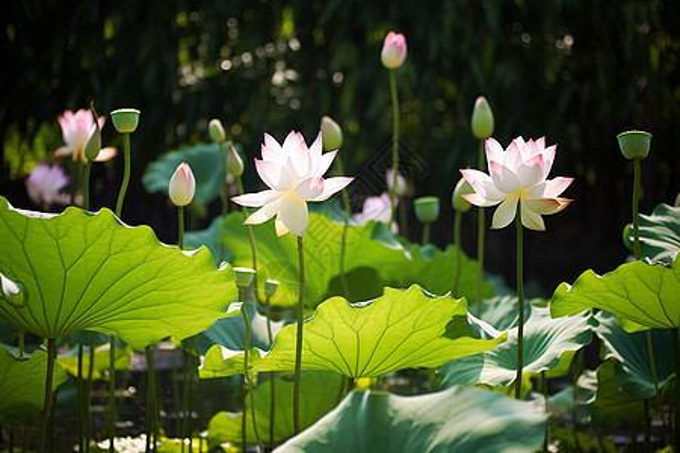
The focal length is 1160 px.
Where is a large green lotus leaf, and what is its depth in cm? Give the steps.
Pixel: (366, 337)
Edge pixels: (203, 364), (505, 337)
Size in the image = sqrt((505 - 203)**2 + (364 - 337)**2) = 303 px
True size ~ 50.6 cm
Distance from the camera = focal length * true size / size in the image = 1160 * 50.6 / 303 = 193.7 cm
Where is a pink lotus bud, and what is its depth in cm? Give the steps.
Pixel: (182, 184)
Edge pixels: (180, 206), (185, 162)
Size in the image = sqrt((185 - 180)**2 + (206 - 162)**2) = 44 px
True size ~ 7.9 cm
Distance from the camera = focal length * true size / size in the image = 1160 * 7.9 / 44 = 208.3 cm
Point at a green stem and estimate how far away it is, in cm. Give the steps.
Pixel: (299, 335)
Edge pixels: (295, 432), (301, 237)
Size in the image = sqrt((301 - 295)**2 + (432 - 237)**2) = 195 px
True size ~ 31.5 cm
Distance from the camera = focal length * true size / size in the image = 1160 * 31.5 / 195 = 187.4 cm
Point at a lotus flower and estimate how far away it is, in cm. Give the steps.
Pixel: (290, 183)
Edge pixels: (262, 222), (321, 135)
Size in the image = sqrt((321 - 262)**2 + (222 - 135)**2) = 105 px
True size ~ 17.1 cm
Distance from the camera = focal length * true size / size in the image = 1160 * 17.1 / 105 = 188.9 cm
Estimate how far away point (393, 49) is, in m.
2.649
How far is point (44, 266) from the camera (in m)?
1.901
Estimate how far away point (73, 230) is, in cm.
189.6
